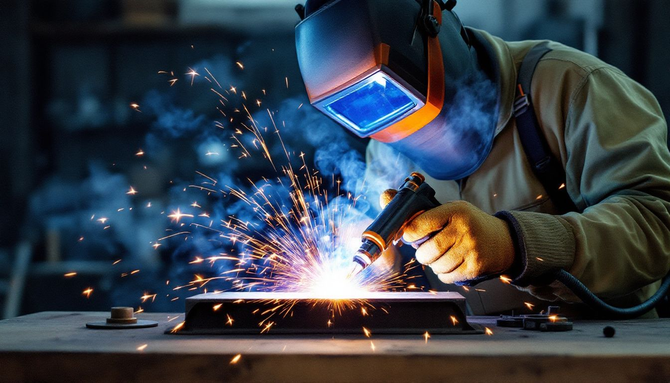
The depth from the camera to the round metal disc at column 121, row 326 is 96.9 centimeters.
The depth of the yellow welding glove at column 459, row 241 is 101.9 centimeters.
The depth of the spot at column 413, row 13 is 111.2 centimeters.
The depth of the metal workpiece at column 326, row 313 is 93.5 centimeters.
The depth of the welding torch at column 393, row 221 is 101.9 centimeters.
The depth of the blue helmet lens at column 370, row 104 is 111.1 centimeters.
